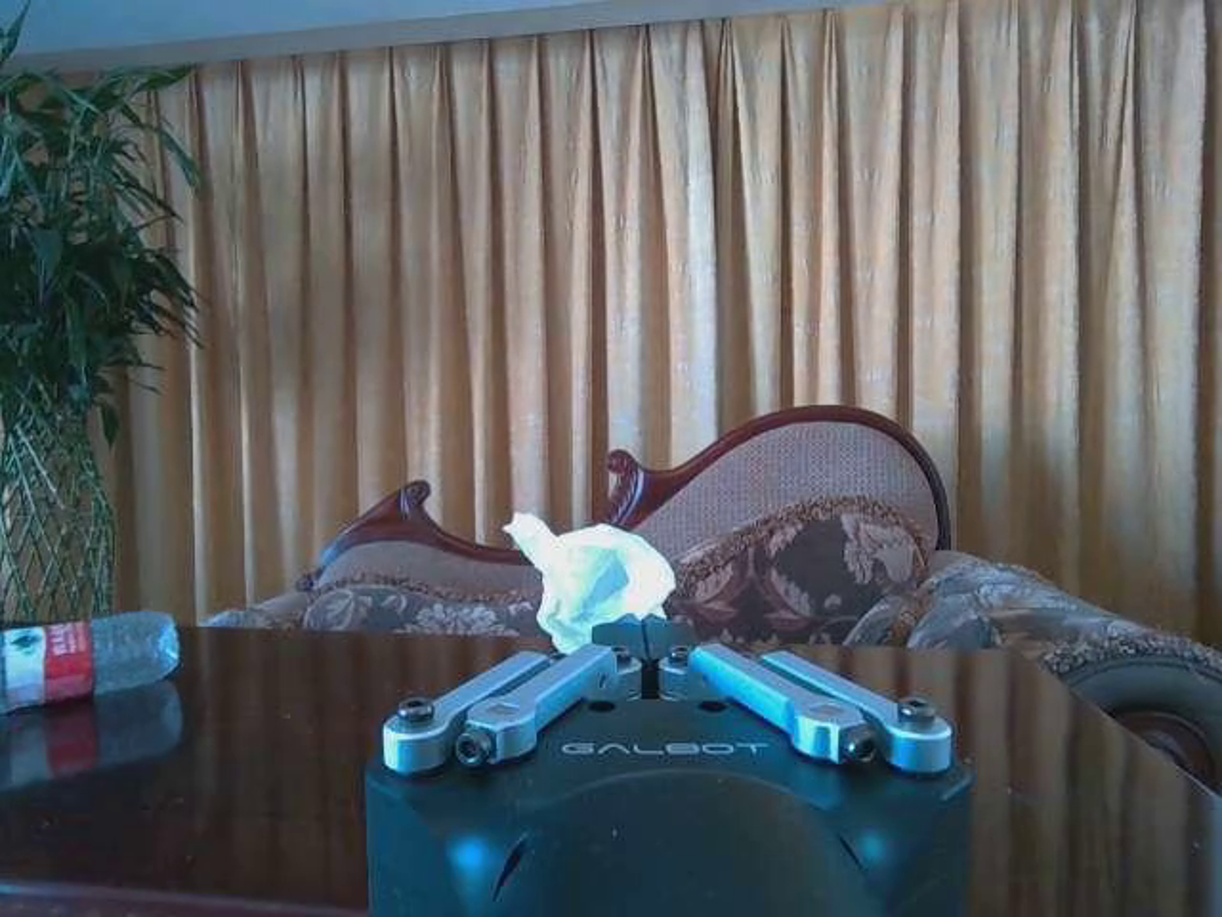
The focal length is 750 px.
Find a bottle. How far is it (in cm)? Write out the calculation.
Location: (52, 663)
Opposite edges: (79, 624), (92, 691)
Apparent size = √((92 - 79)² + (691 - 624)²) = 68 px
Real size ≈ 5.6 cm
Depth = focal length × real size / apparent size = 750 × 5.6 / 68 = 61.8 cm
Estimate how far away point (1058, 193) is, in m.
2.29
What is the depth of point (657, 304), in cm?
244.3
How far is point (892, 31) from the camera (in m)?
2.34
